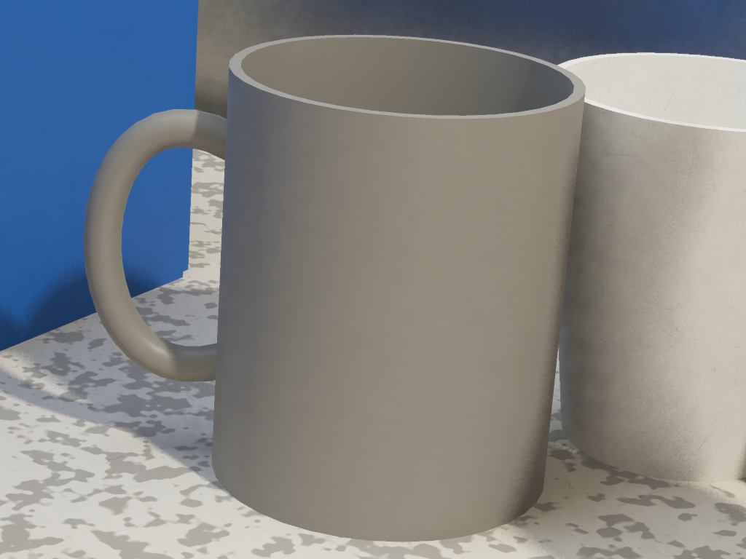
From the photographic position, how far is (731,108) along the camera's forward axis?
0.570m

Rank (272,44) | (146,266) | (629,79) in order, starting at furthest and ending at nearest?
(146,266) → (629,79) → (272,44)

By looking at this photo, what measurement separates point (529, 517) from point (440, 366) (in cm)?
5.8

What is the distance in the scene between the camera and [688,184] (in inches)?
19.45

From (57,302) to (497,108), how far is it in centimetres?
16.4

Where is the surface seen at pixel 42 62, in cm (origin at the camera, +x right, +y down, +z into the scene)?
(-9.9, -6.5, 57.5)

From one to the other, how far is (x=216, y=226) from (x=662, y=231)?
258 mm

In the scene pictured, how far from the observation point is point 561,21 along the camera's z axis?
761mm

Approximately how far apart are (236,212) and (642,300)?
0.112m

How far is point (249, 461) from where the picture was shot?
49.5cm

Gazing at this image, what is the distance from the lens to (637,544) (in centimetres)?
49.3

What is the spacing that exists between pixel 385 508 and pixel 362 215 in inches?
3.02

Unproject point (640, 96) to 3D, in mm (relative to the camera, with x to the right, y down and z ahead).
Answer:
(79, -54, 568)

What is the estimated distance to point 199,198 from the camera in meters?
0.754

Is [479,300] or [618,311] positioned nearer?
[479,300]

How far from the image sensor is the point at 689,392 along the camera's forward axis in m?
0.520

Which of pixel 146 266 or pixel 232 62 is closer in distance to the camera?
pixel 232 62

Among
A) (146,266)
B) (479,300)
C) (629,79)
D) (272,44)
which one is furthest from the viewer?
(146,266)

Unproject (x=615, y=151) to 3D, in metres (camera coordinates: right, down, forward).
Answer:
(0.063, -0.033, 0.501)

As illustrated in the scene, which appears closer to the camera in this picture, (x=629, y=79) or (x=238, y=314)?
(x=238, y=314)

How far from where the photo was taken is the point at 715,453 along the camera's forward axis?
1.735 ft

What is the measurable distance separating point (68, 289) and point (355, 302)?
6.80 inches

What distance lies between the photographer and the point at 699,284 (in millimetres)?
505
